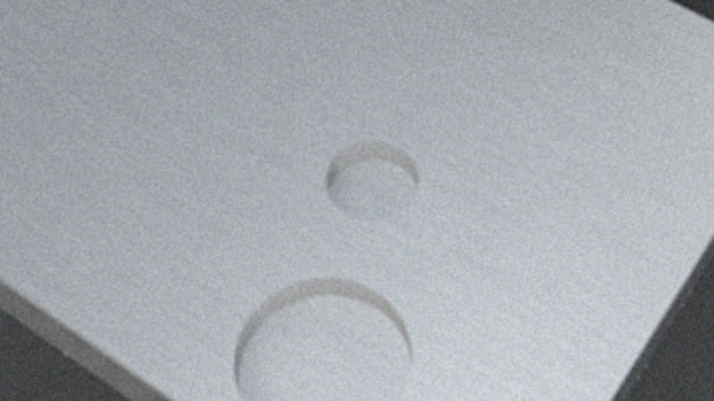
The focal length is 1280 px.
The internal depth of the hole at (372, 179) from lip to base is 0.3in.
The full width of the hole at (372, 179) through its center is 0.8in.
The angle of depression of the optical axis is 59 deg.
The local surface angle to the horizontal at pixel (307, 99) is 0 deg.
